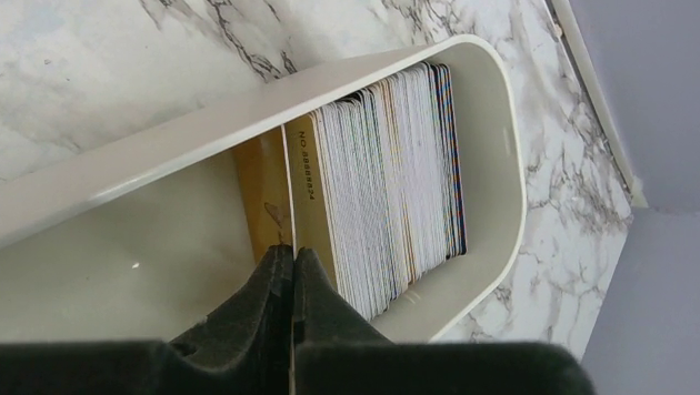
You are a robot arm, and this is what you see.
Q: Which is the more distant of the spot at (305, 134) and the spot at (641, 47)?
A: spot at (641, 47)
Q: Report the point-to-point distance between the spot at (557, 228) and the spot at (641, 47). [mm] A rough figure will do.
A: 160
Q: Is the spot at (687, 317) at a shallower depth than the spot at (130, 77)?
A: No
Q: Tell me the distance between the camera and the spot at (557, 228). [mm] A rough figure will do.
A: 417
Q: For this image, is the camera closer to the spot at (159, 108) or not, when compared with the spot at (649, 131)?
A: Yes
